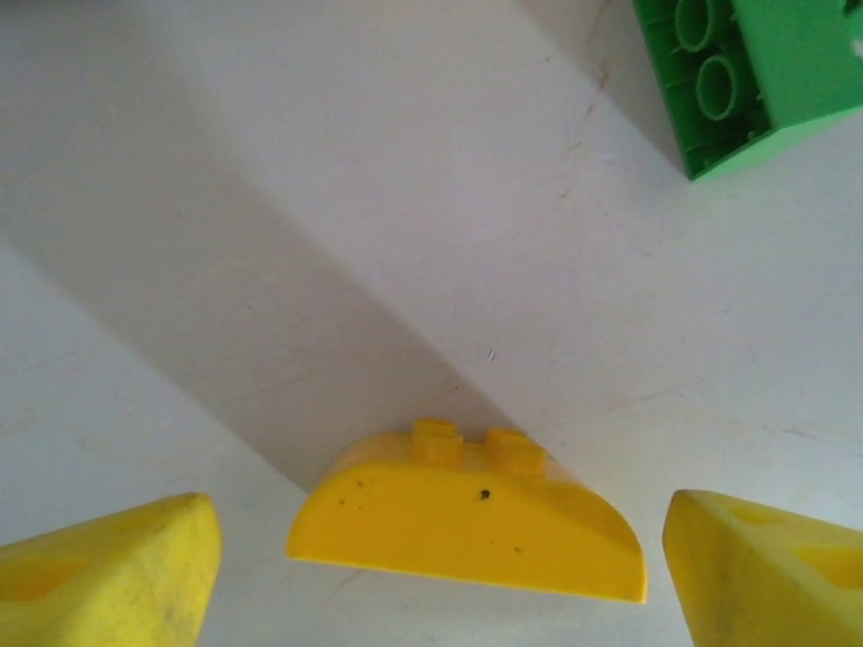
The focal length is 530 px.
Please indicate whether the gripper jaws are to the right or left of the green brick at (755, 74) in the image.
left
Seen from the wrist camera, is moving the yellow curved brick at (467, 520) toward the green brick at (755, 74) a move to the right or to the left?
right
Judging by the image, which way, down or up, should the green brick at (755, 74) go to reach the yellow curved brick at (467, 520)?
down
